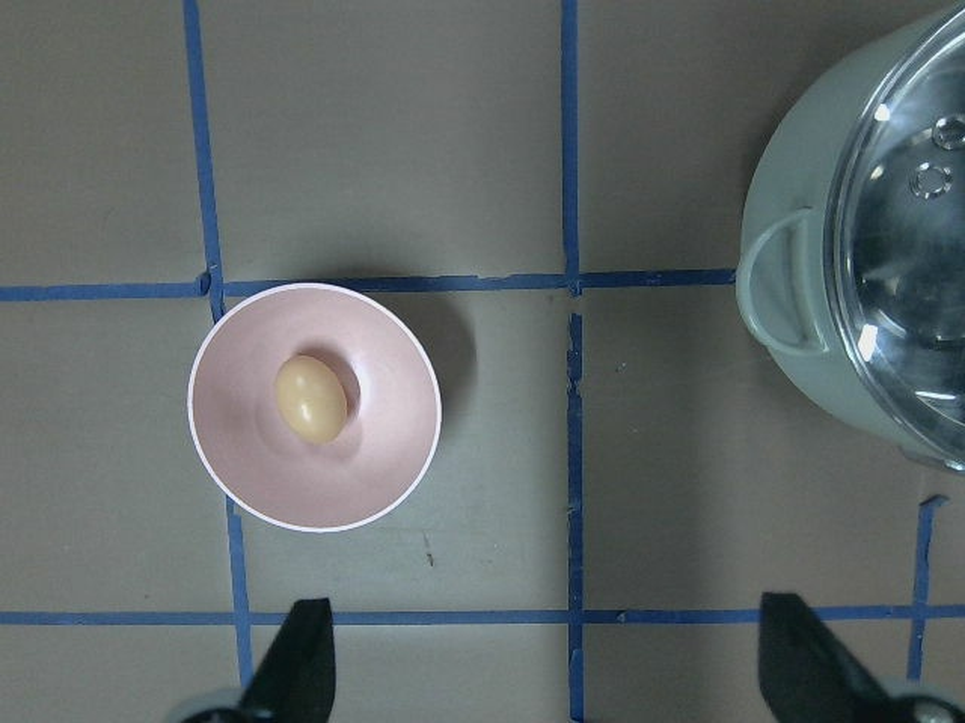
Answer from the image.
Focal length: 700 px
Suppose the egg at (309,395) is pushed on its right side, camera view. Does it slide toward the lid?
no
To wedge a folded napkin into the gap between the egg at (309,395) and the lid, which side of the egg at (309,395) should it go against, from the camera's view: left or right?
right
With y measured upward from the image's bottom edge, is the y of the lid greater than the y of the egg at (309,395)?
yes
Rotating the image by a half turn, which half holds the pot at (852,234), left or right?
left
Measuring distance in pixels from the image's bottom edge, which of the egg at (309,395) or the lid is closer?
the egg
